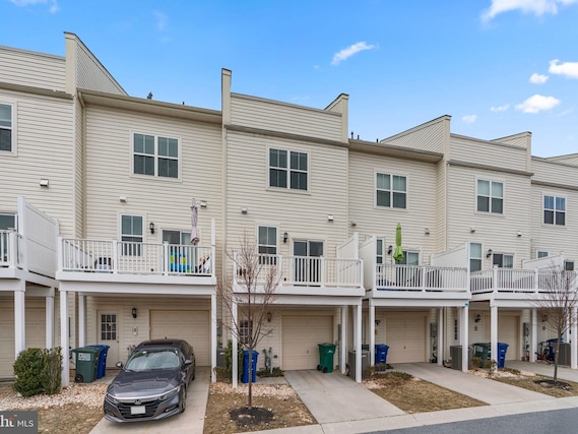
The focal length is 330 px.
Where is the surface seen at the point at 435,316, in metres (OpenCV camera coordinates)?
(6.03, 4.10, 13.71)

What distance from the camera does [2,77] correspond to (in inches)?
391

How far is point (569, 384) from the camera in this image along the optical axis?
33.1 ft

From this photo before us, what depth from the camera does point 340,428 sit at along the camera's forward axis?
21.9 ft

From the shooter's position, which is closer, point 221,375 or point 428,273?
point 221,375

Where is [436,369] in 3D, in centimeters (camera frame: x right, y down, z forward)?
(539, 557, 1217)

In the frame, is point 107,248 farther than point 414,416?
Yes

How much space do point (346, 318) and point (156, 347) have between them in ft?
20.7

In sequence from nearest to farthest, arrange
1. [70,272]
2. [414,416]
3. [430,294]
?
[414,416] → [70,272] → [430,294]

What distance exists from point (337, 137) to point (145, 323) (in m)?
9.49

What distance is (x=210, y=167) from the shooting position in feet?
39.9

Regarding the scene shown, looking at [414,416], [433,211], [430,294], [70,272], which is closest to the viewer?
[414,416]

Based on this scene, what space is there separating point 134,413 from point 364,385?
248 inches

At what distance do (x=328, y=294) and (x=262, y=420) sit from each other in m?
4.15

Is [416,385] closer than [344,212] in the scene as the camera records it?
Yes

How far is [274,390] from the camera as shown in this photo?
30.3 ft

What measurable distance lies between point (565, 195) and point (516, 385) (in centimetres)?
1103

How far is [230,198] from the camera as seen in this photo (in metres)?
11.6

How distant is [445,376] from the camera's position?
11069 millimetres

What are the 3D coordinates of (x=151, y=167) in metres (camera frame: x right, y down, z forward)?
(-4.74, -1.72, 11.61)

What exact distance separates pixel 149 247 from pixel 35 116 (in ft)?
17.0

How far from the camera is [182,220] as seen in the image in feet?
38.6

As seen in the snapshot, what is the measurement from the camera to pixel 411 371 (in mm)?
11813
